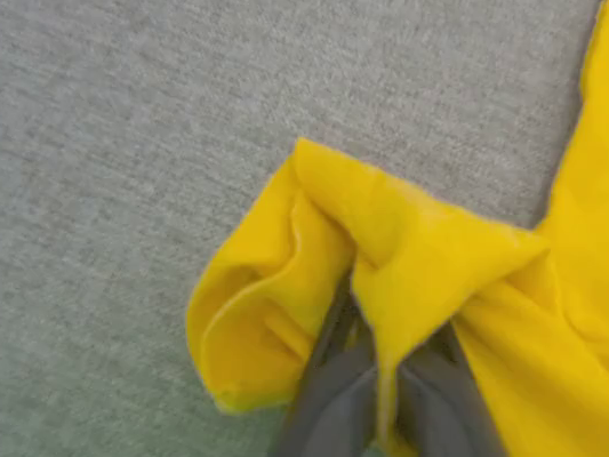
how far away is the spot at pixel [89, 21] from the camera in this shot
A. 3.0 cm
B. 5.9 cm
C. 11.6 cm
C
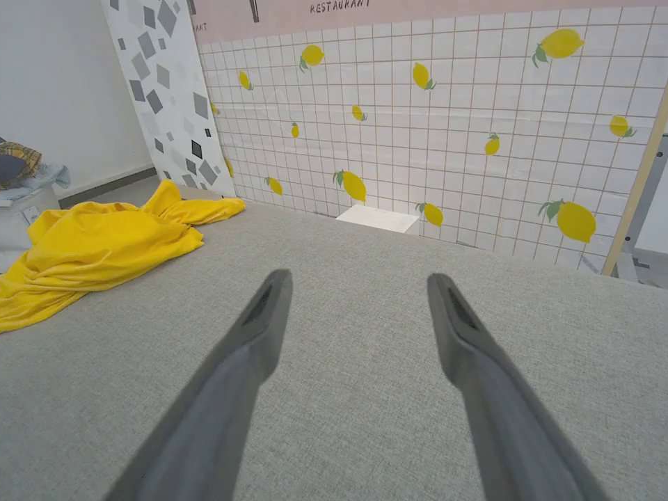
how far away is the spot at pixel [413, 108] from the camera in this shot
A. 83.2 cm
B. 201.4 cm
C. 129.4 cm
A
